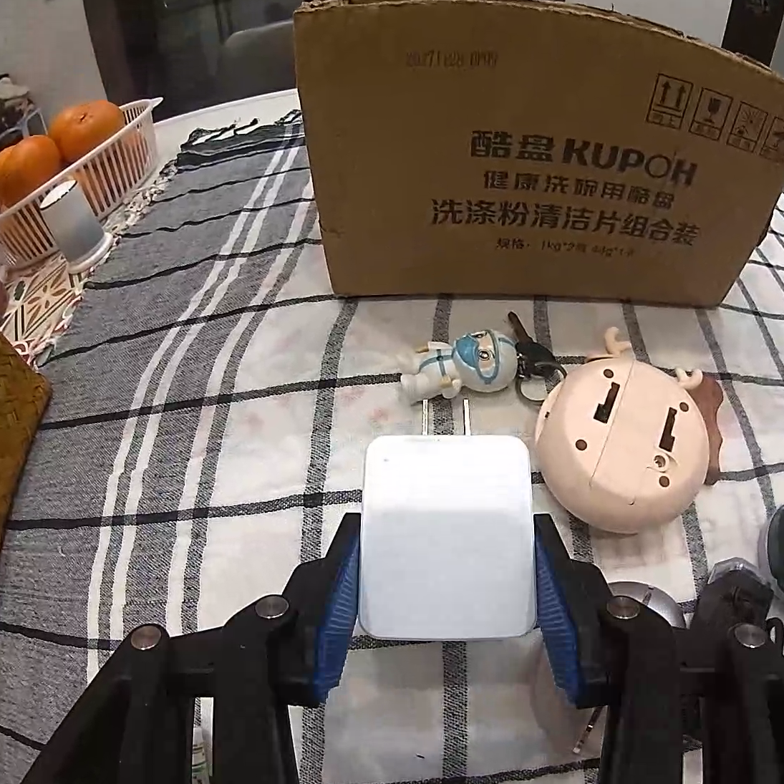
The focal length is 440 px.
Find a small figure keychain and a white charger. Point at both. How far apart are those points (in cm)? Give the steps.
Small figure keychain: at (480, 362), depth ≈ 17.7 cm
White charger: at (449, 517), depth ≈ 10.6 cm
Gap in the image plane ≈ 4.8 cm
Depth gap = 17.7 - 10.6 = 7.1 cm
Total distance = √(gap in the image plane² + depth gap²) = √(4.8² + 7.1²) = 8.6 cm
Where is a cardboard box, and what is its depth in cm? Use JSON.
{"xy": [496, 145], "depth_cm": 14.7}
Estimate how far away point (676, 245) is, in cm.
18.7
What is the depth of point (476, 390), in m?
0.189
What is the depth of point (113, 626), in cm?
13.0
